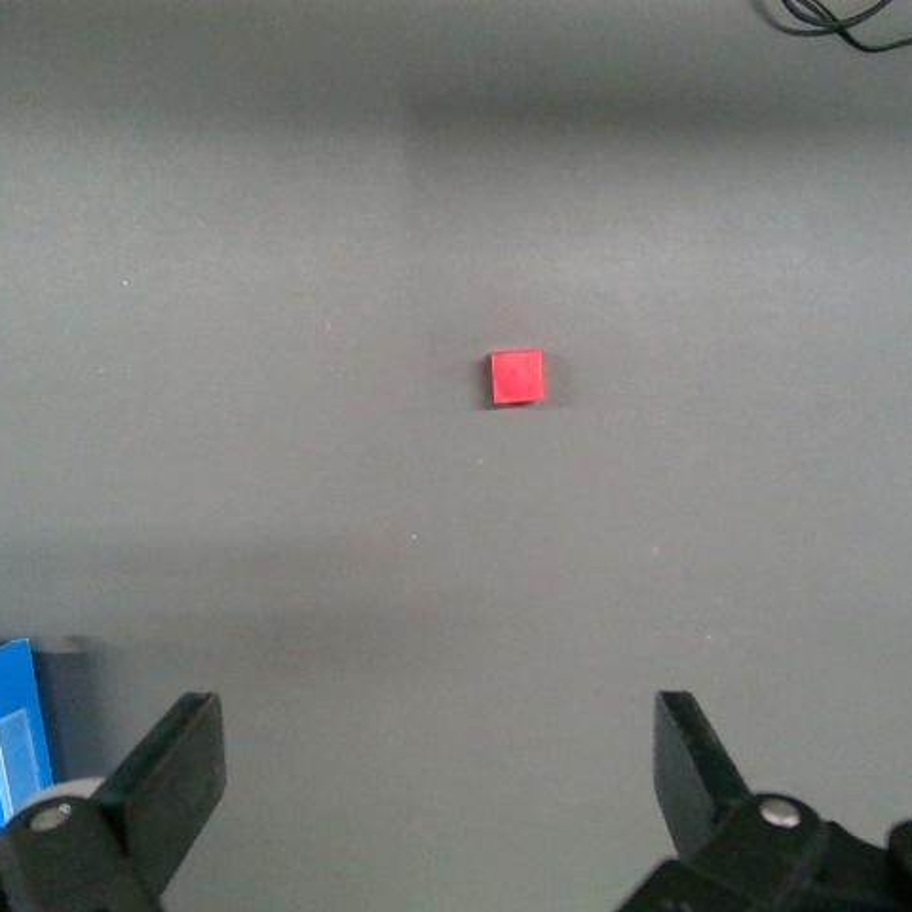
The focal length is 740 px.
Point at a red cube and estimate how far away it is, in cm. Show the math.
Pixel: (515, 369)
Endpoints: (516, 350), (519, 403)
Apparent size = √((519 - 516)² + (403 - 350)²) = 53 px
True size ≈ 3.8 cm
Depth = focal length · true size / apparent size = 740 · 3.8 / 53 = 53.1 cm
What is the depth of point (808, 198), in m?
0.537
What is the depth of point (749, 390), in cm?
55.8
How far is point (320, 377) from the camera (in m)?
0.560
